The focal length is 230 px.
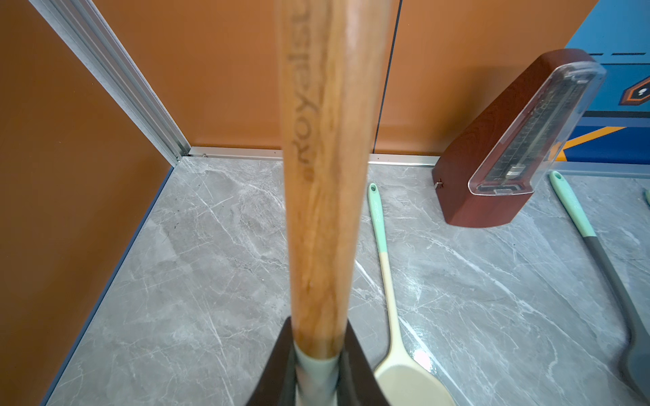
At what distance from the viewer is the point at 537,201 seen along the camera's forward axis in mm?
351

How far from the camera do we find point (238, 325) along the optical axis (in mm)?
291

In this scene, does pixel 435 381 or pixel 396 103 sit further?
pixel 396 103

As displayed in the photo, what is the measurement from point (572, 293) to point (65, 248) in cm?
66.9

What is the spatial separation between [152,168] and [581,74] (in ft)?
1.98

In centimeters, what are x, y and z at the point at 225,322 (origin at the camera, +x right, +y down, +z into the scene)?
(-12.0, 14.9, 29.3)

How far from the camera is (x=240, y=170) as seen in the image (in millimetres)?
425

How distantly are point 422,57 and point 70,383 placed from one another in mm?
581

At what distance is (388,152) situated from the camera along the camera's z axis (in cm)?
44.4

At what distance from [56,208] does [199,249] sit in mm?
183

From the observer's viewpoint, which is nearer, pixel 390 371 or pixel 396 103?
pixel 390 371

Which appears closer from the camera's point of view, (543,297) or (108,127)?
(543,297)

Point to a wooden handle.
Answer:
(324, 176)

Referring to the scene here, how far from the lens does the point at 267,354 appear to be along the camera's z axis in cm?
27.2

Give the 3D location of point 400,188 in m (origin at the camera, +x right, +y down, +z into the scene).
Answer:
(0.137, -0.017, 0.377)

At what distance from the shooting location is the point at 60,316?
0.31 metres

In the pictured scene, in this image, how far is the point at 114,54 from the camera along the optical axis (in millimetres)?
337

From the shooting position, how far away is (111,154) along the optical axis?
0.37m
